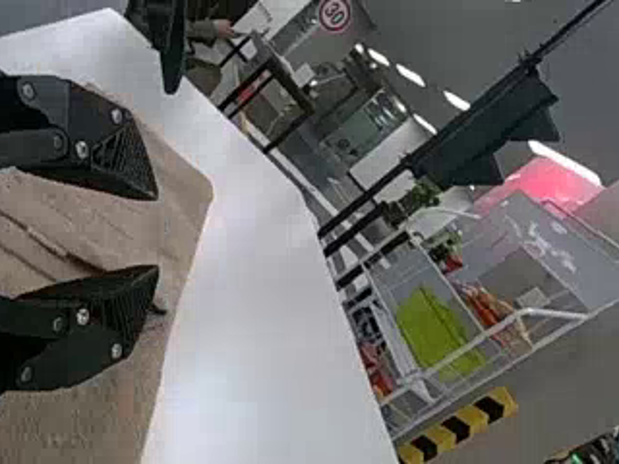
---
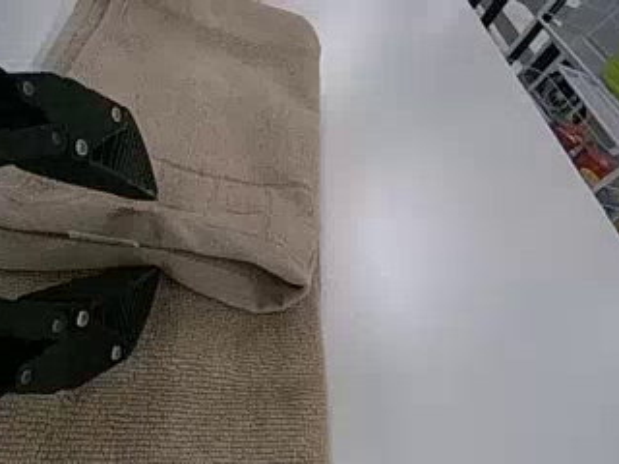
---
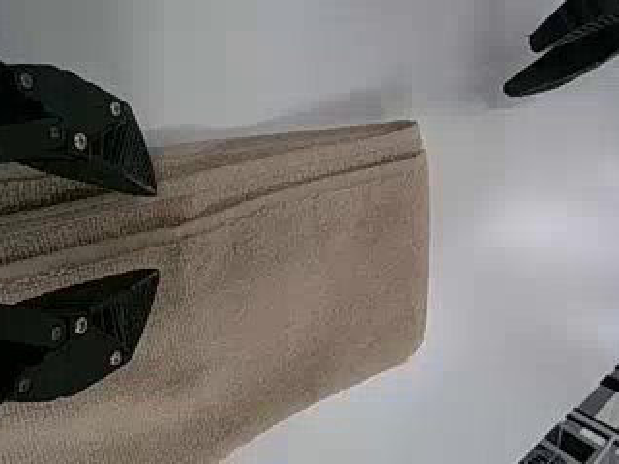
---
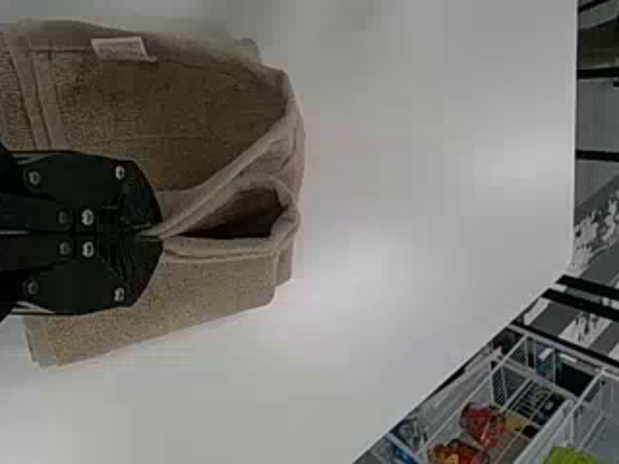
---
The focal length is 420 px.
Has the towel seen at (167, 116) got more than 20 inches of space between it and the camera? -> no
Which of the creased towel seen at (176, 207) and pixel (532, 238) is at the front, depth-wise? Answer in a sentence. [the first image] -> The creased towel seen at (176, 207) is closer.
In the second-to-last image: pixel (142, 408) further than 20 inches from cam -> no
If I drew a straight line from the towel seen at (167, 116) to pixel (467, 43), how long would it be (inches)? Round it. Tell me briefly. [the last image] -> 14 inches or so.
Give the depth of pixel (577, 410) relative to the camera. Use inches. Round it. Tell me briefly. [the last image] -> Approximately 63 inches.
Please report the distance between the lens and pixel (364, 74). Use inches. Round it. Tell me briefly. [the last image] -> About 15 inches.
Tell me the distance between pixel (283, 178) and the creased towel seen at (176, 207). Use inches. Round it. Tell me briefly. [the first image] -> About 26 inches apart.
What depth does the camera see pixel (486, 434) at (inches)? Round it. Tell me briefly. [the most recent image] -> Looks like 56 inches.
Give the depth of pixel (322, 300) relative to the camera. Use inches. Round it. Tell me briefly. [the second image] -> Approximately 9 inches.
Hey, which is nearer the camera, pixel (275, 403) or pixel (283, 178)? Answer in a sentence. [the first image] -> Pixel (275, 403) is nearer.
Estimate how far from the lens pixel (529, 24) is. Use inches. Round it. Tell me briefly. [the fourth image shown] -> Depth: 21 inches.
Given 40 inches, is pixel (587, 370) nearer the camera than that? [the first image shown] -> no
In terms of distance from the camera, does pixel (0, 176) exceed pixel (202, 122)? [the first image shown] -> no
